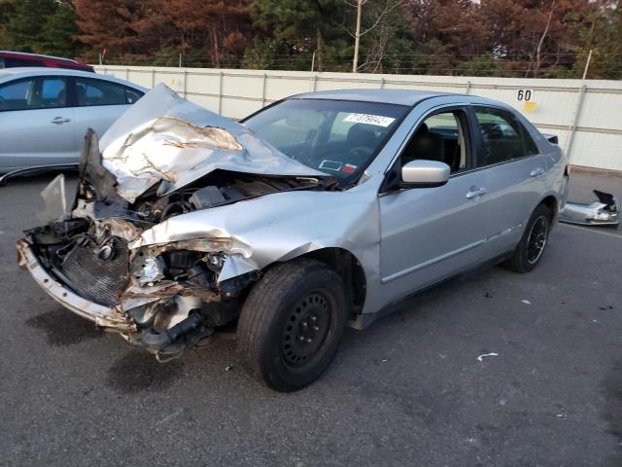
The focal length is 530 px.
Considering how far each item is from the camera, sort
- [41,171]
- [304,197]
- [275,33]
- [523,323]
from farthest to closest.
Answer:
[275,33], [41,171], [523,323], [304,197]

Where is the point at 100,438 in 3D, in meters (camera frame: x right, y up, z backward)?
(-0.98, -0.95, -2.47)

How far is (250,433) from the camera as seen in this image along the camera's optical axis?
2.59m

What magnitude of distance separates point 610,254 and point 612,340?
2434 mm

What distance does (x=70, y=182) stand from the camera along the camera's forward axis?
754 centimetres

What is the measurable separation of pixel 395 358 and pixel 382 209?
0.98m

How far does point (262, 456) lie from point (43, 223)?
7.42 ft

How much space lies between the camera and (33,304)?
3732 mm

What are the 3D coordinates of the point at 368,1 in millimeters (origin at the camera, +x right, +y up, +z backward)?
(3090, 12386, -28500)

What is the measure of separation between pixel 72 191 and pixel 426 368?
4353 millimetres

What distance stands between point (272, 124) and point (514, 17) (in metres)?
31.4

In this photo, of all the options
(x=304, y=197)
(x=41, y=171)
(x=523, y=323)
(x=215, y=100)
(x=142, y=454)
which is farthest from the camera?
(x=215, y=100)

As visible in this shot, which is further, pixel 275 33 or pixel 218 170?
pixel 275 33

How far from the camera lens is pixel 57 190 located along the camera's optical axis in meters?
3.60

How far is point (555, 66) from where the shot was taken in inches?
1078

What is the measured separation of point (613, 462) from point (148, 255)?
2.46 metres

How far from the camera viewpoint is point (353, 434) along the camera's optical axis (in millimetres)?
2643

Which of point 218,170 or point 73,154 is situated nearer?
point 218,170

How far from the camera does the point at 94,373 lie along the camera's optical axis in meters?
2.98

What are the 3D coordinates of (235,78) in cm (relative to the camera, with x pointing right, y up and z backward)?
(-283, 582, -2002)

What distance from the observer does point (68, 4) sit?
45344 millimetres

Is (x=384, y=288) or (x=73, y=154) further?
(x=73, y=154)

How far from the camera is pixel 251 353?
2658 mm
